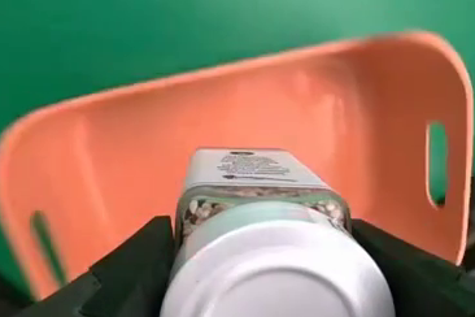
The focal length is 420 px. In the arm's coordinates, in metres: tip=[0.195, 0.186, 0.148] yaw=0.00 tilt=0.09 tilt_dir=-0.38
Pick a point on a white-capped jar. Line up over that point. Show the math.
White-capped jar: at (275, 304)
Spot straight below the gripper: (263, 235)
Error right in the image ≈ -0.004 m
Error up in the image ≈ 0.007 m, after correcting for the viewing angle (in raw pixels, the point is below the landing spot)
Image right, in the arm's axes = (cos(yaw), sin(yaw)) = (cos(0.00), sin(0.00)) = (1.000, 0.000)
Image up, in the arm's axes = (-sin(yaw), cos(yaw)) = (0.000, 1.000)
Move = error right × image right + error up × image up = -0.004 × (1.000, 0.000) + 0.007 × (0.000, 1.000) = (-0.004, 0.007) m
Target = tip + move = (0.195, 0.186) + (-0.004, 0.007) = (0.191, 0.193) m
Distance to move = √((-0.004)² + 0.007²) = 0.008 m
Lined up to begin with (within 0.02 m)? 0.008 < 0.02, so yes
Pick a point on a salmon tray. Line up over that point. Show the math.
Salmon tray: at (243, 122)
Spot straight below the gripper: (263, 235)
Error right in the image ≈ 0.014 m, after correcting for the viewing angle (in raw pixels, the point is left of the landing spot)
Error up in the image ≈ -0.015 m, after correcting for the viewing angle (in raw pixels, the point is above the landing spot)
Image right, in the arm's axes = (cos(yaw), sin(yaw)) = (cos(0.00), sin(0.00)) = (1.000, 0.000)
Image up, in the arm's axes = (-sin(yaw), cos(yaw)) = (0.000, 1.000)
Move = error right × image right + error up × image up = 0.014 × (1.000, 0.000) + (-0.015) × (0.000, 1.000) = (0.014, -0.015) m
Target = tip + move = (0.195, 0.186) + (0.014, -0.015) = (0.209, 0.171) m
Distance to move = √(0.014² + (-0.015)²) = 0.021 m
Lined up to begin with (within 0.02 m)? 0.021 ≥ 0.02, so no
